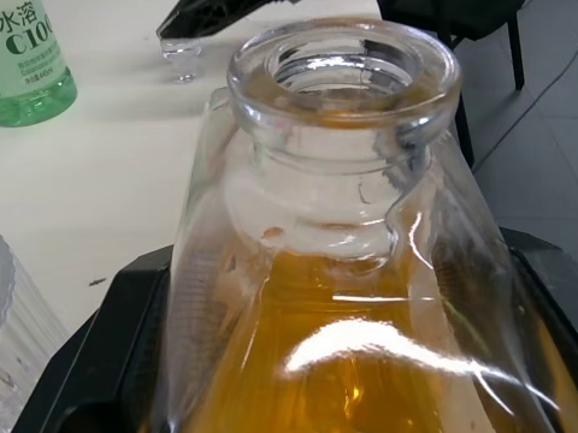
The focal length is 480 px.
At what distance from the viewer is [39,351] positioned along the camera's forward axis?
103mm

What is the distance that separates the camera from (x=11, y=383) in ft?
0.311

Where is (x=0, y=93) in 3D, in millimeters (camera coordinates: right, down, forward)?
(-186, -79, 297)

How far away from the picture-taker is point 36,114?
1.024 ft

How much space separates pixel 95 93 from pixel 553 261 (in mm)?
338

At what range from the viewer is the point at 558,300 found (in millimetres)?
67

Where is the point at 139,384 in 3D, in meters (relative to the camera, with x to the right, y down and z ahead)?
(-0.020, 0.022, 0.063)

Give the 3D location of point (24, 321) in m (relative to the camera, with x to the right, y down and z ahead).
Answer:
(-0.055, 0.022, 0.098)

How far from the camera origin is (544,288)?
69 mm

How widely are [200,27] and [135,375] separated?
242 millimetres

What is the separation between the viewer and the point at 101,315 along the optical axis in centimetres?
6.8

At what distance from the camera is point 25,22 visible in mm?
282

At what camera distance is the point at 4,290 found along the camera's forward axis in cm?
9.5

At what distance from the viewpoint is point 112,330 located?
0.066m
